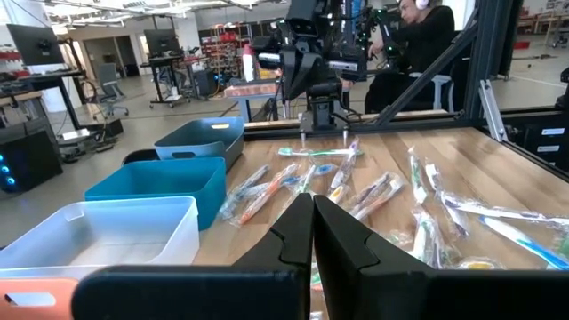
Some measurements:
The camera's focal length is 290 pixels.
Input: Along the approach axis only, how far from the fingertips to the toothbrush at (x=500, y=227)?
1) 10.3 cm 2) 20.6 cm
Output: 2
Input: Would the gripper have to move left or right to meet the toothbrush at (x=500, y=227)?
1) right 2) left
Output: 1
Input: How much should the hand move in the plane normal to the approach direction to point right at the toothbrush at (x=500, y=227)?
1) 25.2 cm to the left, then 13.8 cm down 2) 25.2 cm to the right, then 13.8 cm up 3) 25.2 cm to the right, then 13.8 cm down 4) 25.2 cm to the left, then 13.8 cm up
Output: 3
